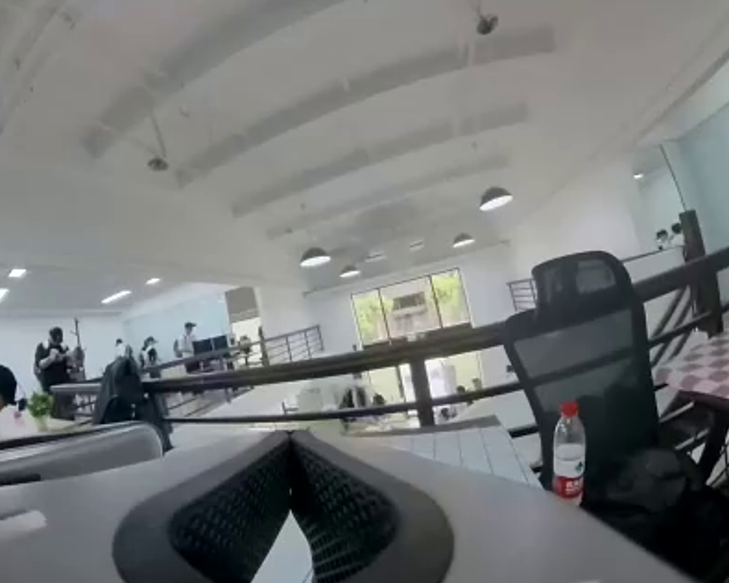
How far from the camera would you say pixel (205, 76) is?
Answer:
2.01 metres
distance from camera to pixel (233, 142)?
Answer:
3.13 metres
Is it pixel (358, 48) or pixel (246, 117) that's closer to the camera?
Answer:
Pixel (358, 48)
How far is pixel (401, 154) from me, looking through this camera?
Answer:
4.17 metres
